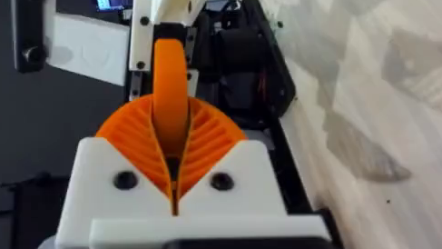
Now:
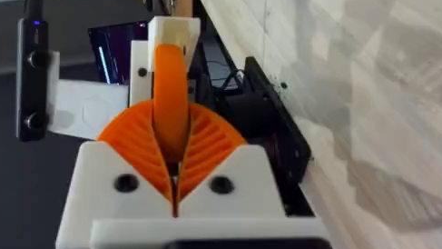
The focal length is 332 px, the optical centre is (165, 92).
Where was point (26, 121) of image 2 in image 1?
[25, 54]
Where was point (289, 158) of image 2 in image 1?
[274, 95]
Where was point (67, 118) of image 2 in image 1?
[66, 54]
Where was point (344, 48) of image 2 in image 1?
[347, 3]
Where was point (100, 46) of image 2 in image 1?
out of view
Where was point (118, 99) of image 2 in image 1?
[118, 41]
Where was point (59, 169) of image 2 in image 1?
[46, 74]
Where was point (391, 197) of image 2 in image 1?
[360, 147]
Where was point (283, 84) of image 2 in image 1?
[279, 24]
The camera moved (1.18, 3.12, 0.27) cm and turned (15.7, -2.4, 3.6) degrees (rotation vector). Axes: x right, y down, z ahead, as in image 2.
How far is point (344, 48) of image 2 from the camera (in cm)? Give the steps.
Match in image 1: (347, 3)
Lens distortion: small
With the camera's turn undone = (347, 3) rotated by (-15.7, 2.4, -3.6) degrees = (355, 84)
Disparity in y = 84 − 48 = 36 px
Pixels from centre = 84 − 92 = -8 px
Depth = (focal length × move down − pixels from centre × move ahead) ÷ disparity = (332 × 3.12 − (-8) × 0.27) ÷ 36 = (1035.84 − (-2.16)) ÷ 36 = 1038 ÷ 36 = 28.8 cm
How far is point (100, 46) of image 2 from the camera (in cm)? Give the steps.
Match in image 1: out of view, so can't triangulate
Depth ≈ 234.9 cm
